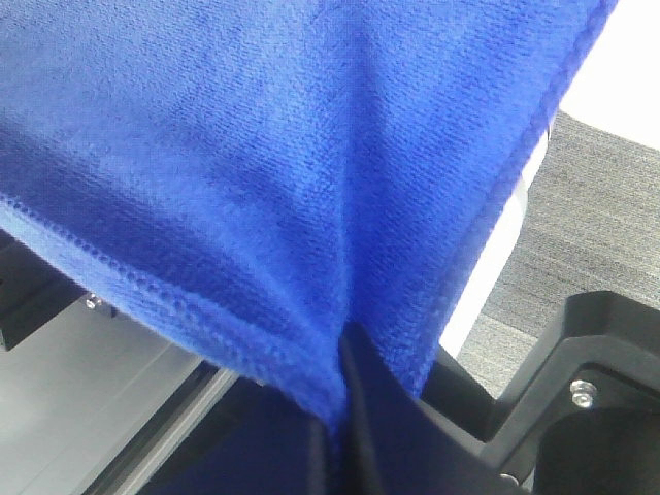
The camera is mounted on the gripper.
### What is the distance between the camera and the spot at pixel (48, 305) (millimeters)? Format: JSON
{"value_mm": 289}

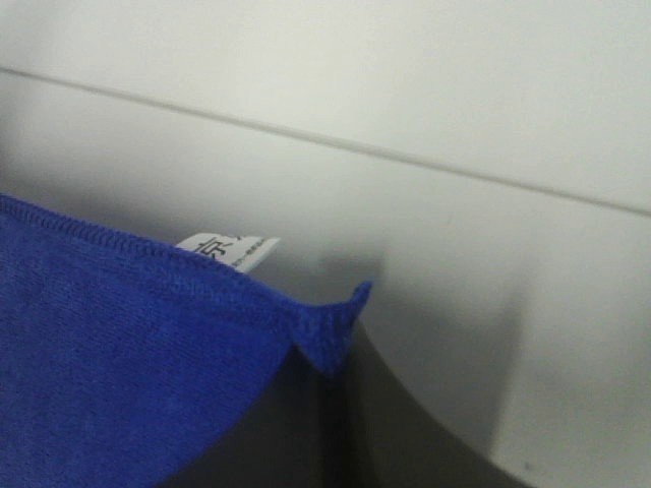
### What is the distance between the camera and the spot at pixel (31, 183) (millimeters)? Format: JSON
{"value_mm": 267}

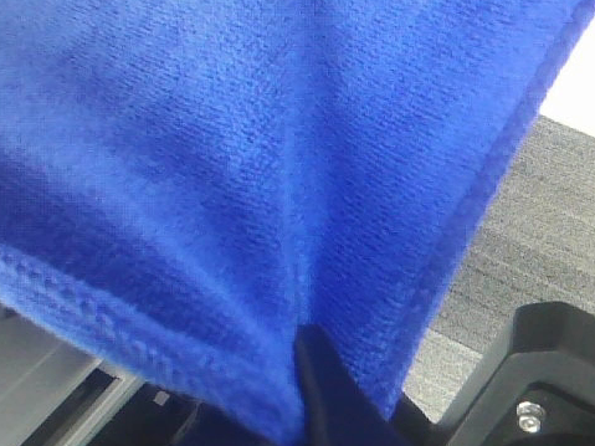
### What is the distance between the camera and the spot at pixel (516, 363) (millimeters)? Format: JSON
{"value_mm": 184}

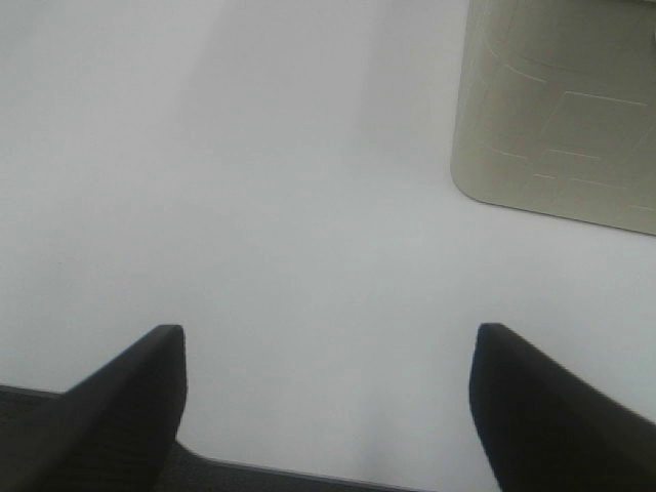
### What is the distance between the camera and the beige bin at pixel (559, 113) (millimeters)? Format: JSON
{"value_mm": 290}

